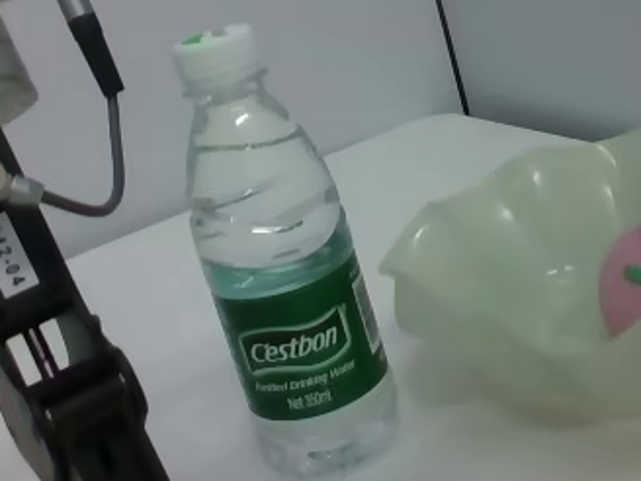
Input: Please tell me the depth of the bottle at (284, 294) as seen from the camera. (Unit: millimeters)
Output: 448 mm or so.
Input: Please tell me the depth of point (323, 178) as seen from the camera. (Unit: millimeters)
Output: 454 mm or so.
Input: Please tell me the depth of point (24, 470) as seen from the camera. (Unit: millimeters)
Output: 565 mm or so.
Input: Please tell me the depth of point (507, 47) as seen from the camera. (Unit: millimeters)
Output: 856 mm or so.
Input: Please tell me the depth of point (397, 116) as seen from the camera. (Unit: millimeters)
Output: 934 mm or so.
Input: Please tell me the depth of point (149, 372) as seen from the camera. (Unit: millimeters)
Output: 626 mm or so.
